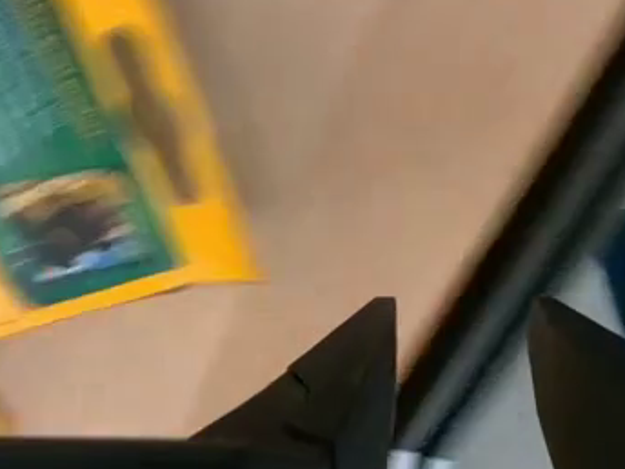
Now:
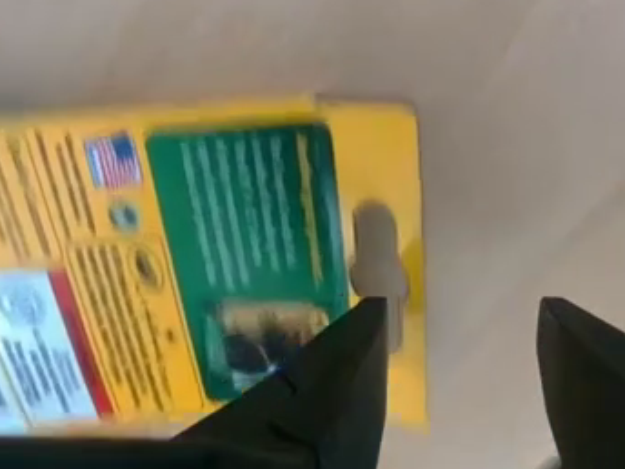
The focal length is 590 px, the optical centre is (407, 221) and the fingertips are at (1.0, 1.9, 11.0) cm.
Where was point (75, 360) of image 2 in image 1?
out of view
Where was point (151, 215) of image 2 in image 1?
out of view
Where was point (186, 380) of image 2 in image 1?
out of view
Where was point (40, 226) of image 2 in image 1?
out of view
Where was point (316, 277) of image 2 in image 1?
[95, 136]
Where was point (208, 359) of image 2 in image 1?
[5, 260]
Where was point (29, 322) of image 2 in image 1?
out of view
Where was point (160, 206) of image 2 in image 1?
out of view
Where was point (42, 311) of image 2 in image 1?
out of view
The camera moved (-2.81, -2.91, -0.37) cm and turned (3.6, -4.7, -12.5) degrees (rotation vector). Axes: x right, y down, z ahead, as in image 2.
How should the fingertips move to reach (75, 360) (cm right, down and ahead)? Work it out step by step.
Same point in image 1: out of view, so can't triangulate
Estimated depth ≈ 12.1 cm
Right of the camera = (x - centre x) × depth / focal length = (75 - 407) × 12.1 / 590 = -6.8 cm
Down from the camera = (y - centre y) × depth / focal length = (360 - 221) × 12.1 / 590 = 2.9 cm
From the fingertips = (right, down, depth) - fingertips = (-6.8, 2.9, 12.1) - (1.0, 1.9, 11.0) = (-7.8, 1.0, 1.1) cm
If I closed now, would that point be between the fingertips? no
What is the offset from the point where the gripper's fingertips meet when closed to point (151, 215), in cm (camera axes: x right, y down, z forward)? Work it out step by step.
Same point in image 1: out of view, so can't triangulate
Estimated depth ≈ 11.0 cm
Right of the camera = (x - centre x) × depth / focal length = (151 - 407) × 11.0 / 590 = -4.8 cm
Down from the camera = (y - centre y) × depth / focal length = (215 - 221) × 11.0 / 590 = -0.1 cm
From the fingertips = (right, down, depth) - fingertips = (-4.8, -0.1, 11.0) - (1.0, 1.9, 11.0) = (-5.8, -2.0, 0.0) cm
If I closed now, would that point be between the fingertips? no
